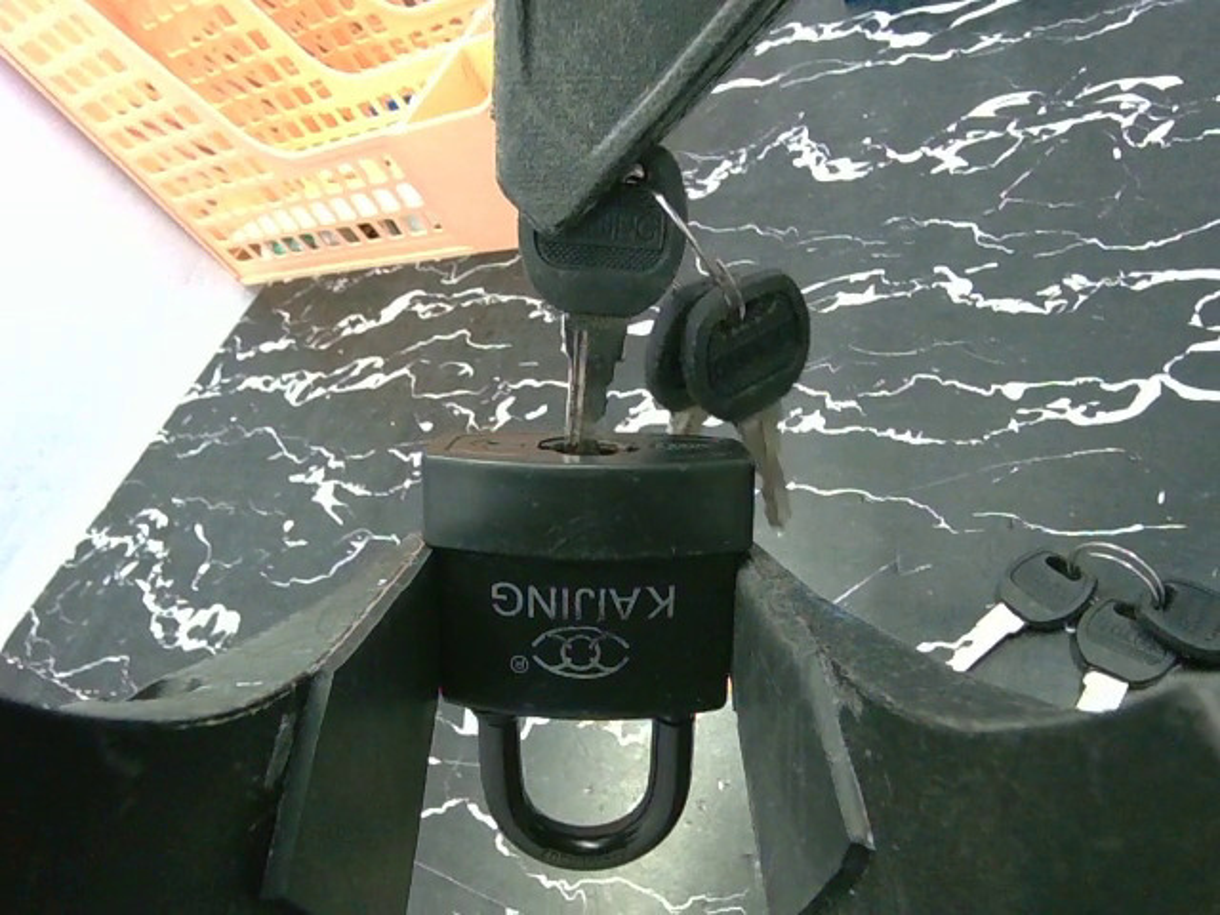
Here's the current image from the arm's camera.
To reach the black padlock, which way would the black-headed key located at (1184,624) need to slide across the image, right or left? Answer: left
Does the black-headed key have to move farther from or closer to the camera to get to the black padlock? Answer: closer
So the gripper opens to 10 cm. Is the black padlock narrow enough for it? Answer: yes
